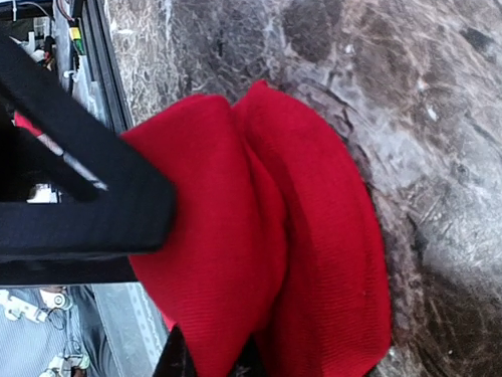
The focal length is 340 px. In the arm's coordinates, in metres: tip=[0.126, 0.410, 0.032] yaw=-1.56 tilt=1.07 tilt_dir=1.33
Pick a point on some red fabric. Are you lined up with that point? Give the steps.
Red fabric: at (272, 253)
Going straight down, the gripper lands at: (286, 310)
Gap right in the picture ≈ 0.006 m, ignoring height (the point only appears left of the landing spot because of the viewpoint)
Gap up in the picture ≈ 0.024 m
Picture right, in the arm's axes = (cos(yaw), sin(yaw)) = (cos(-1.56), sin(-1.56)) = (0.011, -1.000)
Picture up, in the arm's axes = (-sin(yaw), cos(yaw)) = (1.000, 0.011)
Move = gap right * picture right + gap up * picture up = 0.006 * (0.011, -1.000) + 0.024 * (1.000, 0.011) = (0.024, -0.006) m
Goal = tip + move = (0.126, 0.410) + (0.024, -0.006) = (0.150, 0.404) m
Distance to move = sqrt(0.024^2 + (-0.006)^2) = 0.025 m
Lined up (within 0.02 m)? 0.025 >= 0.02, so no
